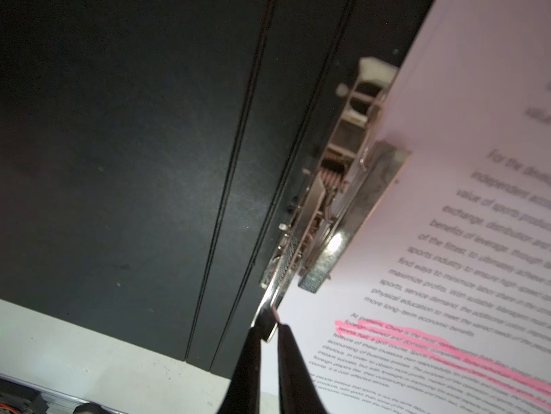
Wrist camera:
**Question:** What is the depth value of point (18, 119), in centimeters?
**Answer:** 8.6 cm

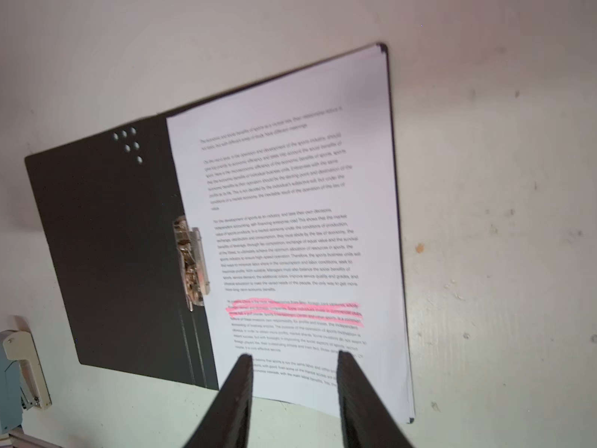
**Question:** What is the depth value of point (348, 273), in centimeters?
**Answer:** 23.1 cm

